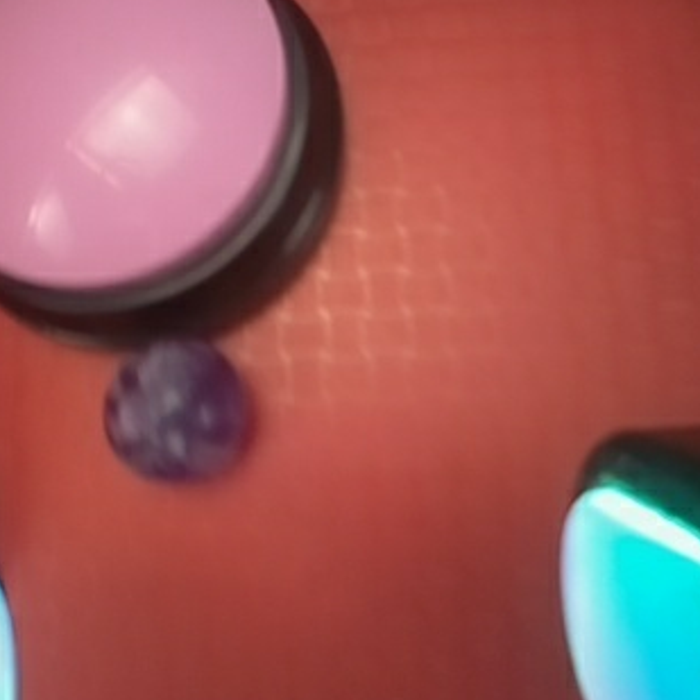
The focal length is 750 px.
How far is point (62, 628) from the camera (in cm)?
14.6
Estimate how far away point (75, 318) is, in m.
0.136
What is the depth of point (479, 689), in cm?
13.8
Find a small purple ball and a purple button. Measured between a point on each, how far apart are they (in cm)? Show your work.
Small purple ball: pixel (180, 406), depth ≈ 12.8 cm
Purple button: pixel (112, 100), depth ≈ 12.8 cm
Gap in the image plane ≈ 5.4 cm
Depth gap = 12.8 − 12.8 = 0.0 cm
Distance = √(gap in the image plane² + depth gap²) = √(5.4² + 0.0²) = 5.4 cm
